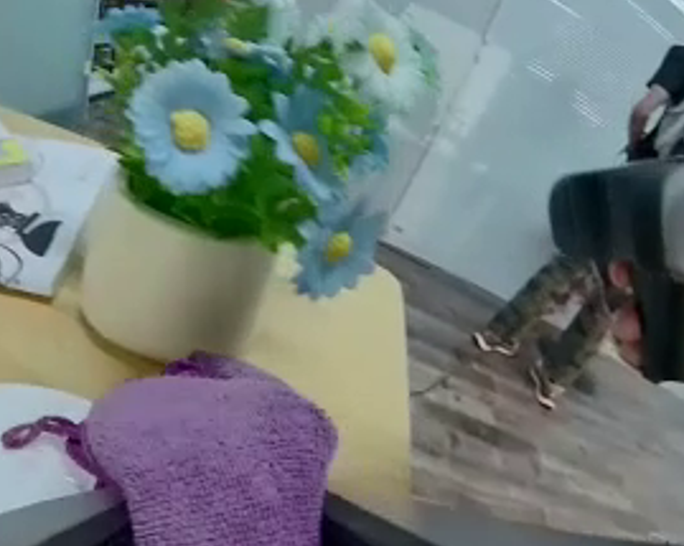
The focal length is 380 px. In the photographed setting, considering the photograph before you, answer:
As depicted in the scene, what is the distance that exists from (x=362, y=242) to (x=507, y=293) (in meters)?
2.588

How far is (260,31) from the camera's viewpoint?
114 mm

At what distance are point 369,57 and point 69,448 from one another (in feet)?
0.545

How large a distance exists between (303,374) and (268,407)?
0.136m

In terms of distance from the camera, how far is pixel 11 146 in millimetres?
210

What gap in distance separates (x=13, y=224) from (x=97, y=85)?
311.0cm

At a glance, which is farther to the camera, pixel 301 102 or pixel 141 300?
pixel 141 300

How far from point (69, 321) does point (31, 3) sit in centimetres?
203.1

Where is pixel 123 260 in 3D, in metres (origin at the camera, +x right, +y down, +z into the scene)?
(-0.093, -0.006, 0.147)

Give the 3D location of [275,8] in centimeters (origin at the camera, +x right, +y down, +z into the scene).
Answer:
(-1.6, -8.2, 10.6)

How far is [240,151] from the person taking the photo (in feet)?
0.355

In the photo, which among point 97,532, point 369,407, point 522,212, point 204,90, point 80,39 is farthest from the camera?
point 522,212

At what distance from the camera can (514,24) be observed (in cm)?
177.1

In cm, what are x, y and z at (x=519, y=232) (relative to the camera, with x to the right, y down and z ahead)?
(105.0, -23.8, 229.5)

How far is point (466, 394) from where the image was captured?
62.97 inches

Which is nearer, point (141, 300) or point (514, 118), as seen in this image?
point (141, 300)

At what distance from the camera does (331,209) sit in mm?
109

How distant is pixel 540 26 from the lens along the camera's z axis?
1.772 metres

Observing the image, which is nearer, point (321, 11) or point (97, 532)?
point (97, 532)

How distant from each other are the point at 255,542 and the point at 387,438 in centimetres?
15.9

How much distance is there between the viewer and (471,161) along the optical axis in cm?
212.4

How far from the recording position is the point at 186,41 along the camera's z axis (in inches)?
4.55

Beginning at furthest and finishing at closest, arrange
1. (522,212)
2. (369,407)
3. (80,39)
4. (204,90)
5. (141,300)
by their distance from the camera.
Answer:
(522,212)
(80,39)
(369,407)
(141,300)
(204,90)
